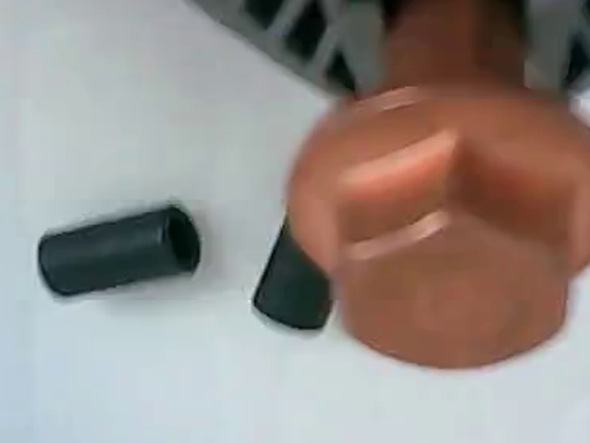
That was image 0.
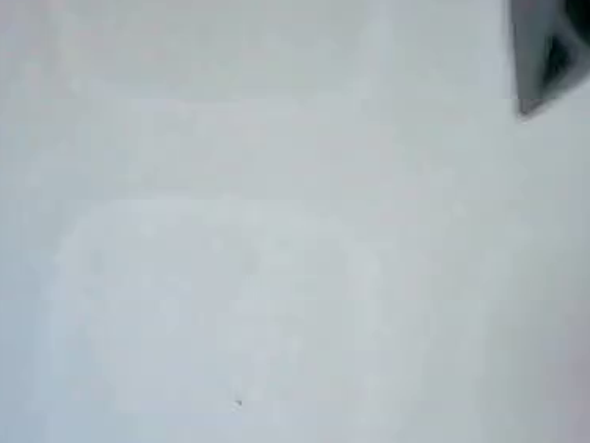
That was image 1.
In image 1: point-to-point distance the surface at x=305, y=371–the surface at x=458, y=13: 13cm
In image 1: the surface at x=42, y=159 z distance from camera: 24cm
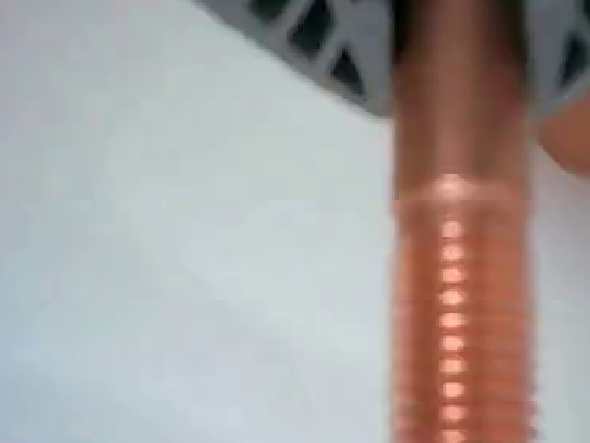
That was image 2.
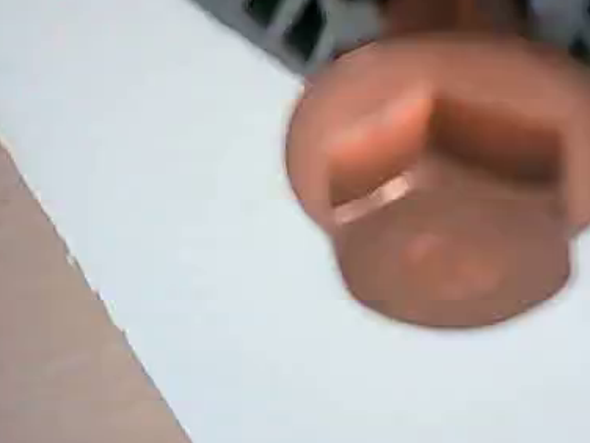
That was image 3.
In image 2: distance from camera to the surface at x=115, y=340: 20cm
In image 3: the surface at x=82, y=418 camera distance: 24cm
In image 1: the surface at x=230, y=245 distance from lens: 25cm
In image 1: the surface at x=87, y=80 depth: 24cm
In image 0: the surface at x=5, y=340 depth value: 28cm
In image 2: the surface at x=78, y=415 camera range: 21cm
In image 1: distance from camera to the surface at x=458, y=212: 25cm
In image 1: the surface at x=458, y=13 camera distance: 25cm
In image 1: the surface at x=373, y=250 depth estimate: 25cm
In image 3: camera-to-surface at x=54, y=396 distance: 24cm
